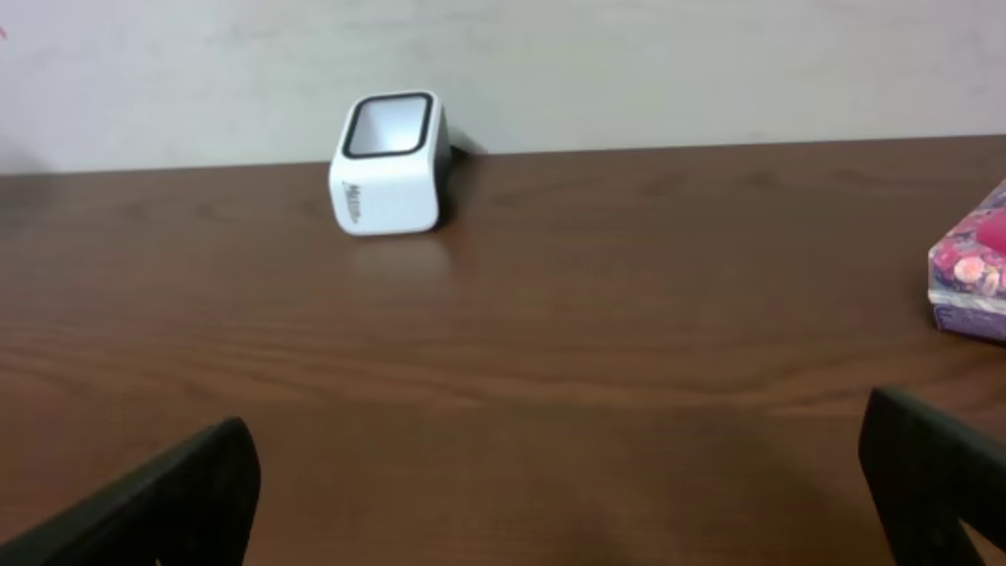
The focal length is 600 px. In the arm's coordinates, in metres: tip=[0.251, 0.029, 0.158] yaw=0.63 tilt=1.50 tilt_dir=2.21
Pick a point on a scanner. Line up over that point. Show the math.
Scanner: at (391, 161)
Going straight down, the gripper lands: below the image
Offset right in the image ~ -0.134 m
Offset up in the image ~ 0.383 m
Image right, in the arm's axes = (cos(yaw), sin(yaw)) = (cos(0.63), sin(0.63)) = (0.808, 0.589)
Image up, in the arm's axes = (-sin(yaw), cos(yaw)) = (-0.589, 0.808)
Move = offset right * image right + offset up * image up = -0.134 * (0.808, 0.589) + 0.383 * (-0.589, 0.808) = (-0.334, 0.231) m
Target = tip + move = (0.251, 0.029) + (-0.334, 0.231) = (-0.083, 0.260) m
Distance to move = sqrt((-0.334)**2 + 0.231**2) = 0.406 m
Already lined up (within 0.02 m)? 0.406 >= 0.02, so no
